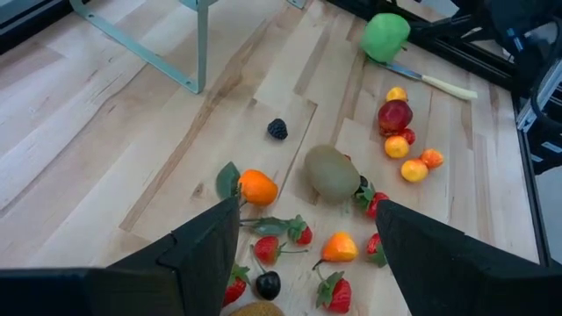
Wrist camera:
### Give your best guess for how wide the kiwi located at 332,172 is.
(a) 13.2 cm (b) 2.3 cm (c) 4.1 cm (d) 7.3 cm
d

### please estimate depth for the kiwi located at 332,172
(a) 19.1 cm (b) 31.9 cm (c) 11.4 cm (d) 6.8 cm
b

